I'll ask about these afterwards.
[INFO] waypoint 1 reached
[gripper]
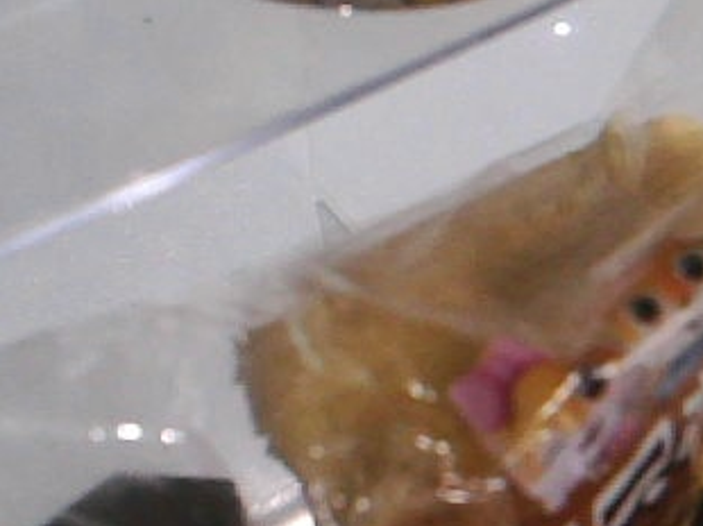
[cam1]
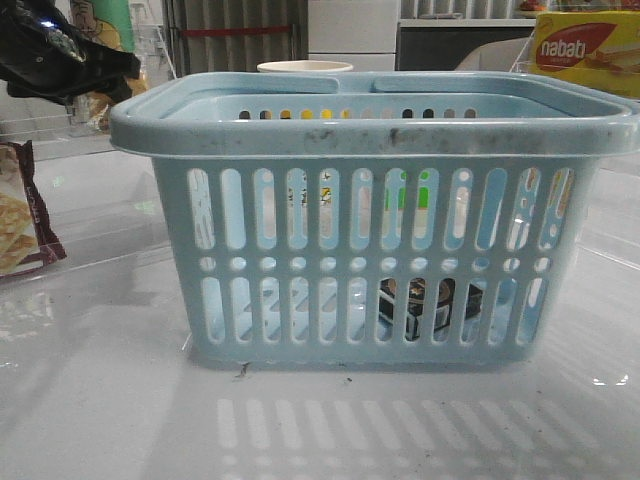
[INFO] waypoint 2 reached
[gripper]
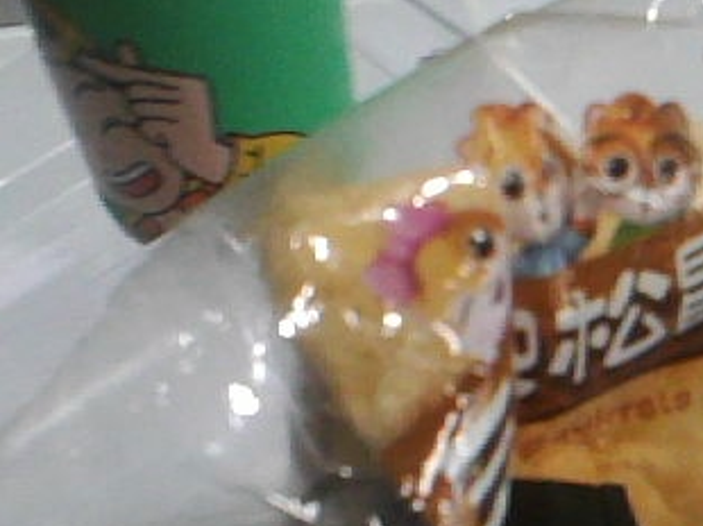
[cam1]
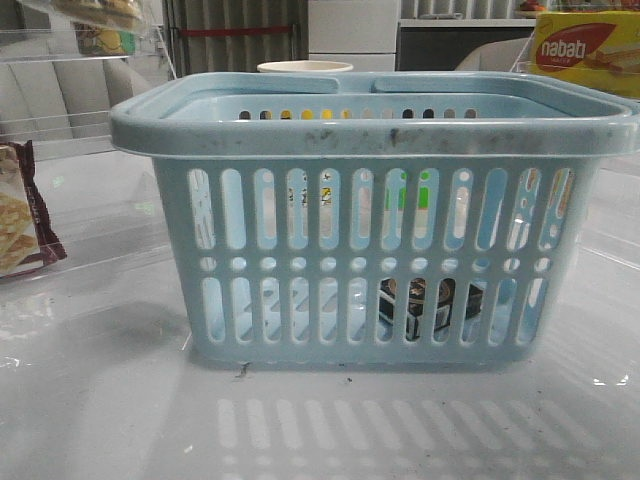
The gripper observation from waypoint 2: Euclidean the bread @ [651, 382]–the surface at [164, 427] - 5.2 cm.
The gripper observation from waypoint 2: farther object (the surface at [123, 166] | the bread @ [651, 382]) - The surface at [123, 166].
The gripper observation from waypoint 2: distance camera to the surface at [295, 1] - 22.6 cm.
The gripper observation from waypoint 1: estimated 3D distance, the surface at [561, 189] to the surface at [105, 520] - 6.5 cm.
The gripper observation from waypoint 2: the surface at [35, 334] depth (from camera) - 51.7 cm.
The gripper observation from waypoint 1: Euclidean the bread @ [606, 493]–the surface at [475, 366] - 1.7 cm.
